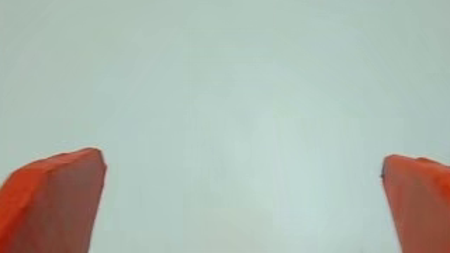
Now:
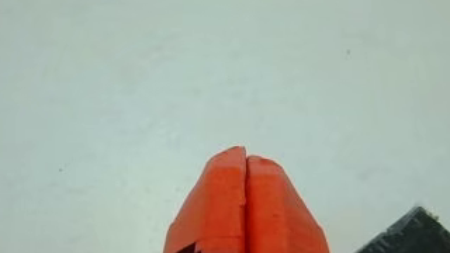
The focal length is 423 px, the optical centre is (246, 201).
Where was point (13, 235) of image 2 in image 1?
[399, 136]
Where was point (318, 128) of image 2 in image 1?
out of view
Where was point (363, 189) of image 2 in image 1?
out of view
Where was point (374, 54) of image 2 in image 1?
out of view
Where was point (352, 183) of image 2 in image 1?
out of view
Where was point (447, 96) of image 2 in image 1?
out of view
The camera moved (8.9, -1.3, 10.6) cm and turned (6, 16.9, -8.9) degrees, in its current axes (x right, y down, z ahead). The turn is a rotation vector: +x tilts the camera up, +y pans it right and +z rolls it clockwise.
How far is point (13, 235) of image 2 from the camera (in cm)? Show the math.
In image 1: (399, 136)
Lens distortion: small
With the camera's turn undone = (399, 136) rotated by (-6, -16.9, 8.9) degrees = (272, 197)
Shift in x = 272 − 13 = 259 px
Pixels from centre = 272 − 246 = 26 px
Depth = (focal length × move right − pixels from centre × move ahead) ÷ shift = (423 × 8.9 − 26 × 10.6) ÷ 259 = (3764.7 − 275.6) ÷ 259 = 3489.1 ÷ 259 = 13.5 cm
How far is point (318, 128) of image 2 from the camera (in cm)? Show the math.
In image 1: out of view, so can't triangulate
Depth ≈ 23.6 cm
